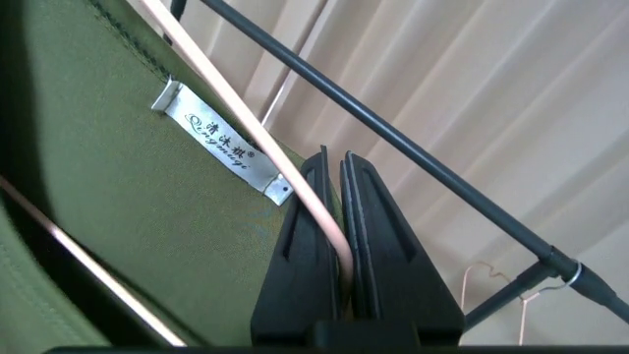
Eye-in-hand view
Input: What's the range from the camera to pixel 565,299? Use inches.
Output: 27.7 in
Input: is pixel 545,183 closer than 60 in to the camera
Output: yes
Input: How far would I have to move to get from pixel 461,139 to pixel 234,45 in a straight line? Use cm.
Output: 54.4 cm
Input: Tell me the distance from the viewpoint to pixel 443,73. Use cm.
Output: 60.8 cm
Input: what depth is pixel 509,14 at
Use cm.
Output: 53.2 cm
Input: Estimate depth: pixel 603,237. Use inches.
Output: 23.8 in
